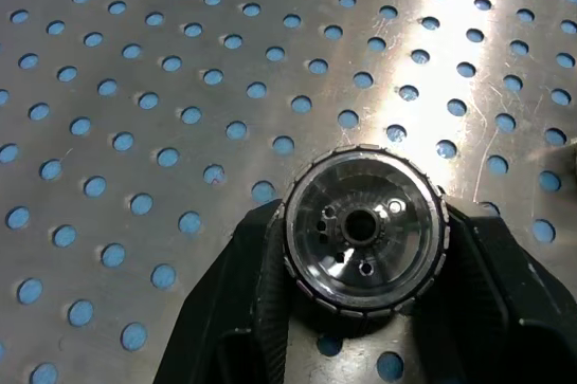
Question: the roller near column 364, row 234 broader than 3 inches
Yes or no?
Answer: no

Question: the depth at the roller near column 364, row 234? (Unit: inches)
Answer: 3.8 inches

